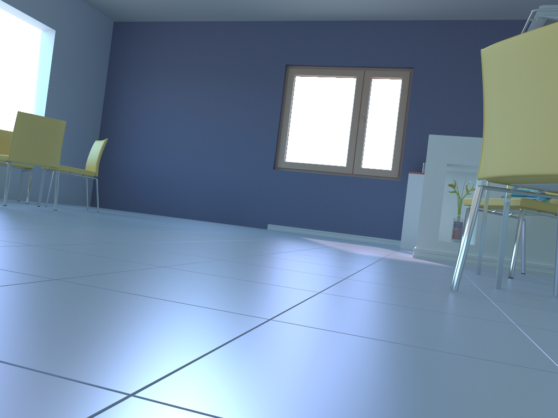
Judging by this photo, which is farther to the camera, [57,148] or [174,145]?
[174,145]

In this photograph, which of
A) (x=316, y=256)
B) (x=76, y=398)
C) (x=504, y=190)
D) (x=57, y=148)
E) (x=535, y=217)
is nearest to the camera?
(x=76, y=398)

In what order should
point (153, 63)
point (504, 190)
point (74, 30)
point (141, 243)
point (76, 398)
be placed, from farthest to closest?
point (153, 63) > point (74, 30) > point (141, 243) > point (504, 190) > point (76, 398)

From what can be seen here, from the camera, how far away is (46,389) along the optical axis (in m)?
0.37

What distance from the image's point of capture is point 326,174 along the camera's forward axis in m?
5.53

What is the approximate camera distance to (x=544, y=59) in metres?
1.19

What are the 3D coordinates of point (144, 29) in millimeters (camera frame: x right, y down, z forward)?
(-1761, -2354, 6335)

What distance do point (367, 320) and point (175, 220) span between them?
4376 millimetres

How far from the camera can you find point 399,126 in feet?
17.6

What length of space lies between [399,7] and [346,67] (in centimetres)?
85

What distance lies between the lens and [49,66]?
18.1 feet

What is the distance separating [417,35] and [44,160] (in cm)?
400

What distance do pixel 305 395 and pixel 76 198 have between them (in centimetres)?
631

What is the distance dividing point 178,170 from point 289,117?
154cm

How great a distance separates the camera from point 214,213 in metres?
5.91

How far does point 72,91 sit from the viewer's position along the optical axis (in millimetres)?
5890

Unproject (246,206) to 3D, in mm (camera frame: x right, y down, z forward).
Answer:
(-389, -29, 5792)

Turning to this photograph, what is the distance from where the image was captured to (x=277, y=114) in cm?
574

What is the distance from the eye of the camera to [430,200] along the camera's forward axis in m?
3.08

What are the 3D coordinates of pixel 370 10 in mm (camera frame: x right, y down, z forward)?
(988, -2150, 5232)

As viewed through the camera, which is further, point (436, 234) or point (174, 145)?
point (174, 145)

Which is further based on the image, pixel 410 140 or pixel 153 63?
pixel 153 63

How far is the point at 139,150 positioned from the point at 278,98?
195 cm
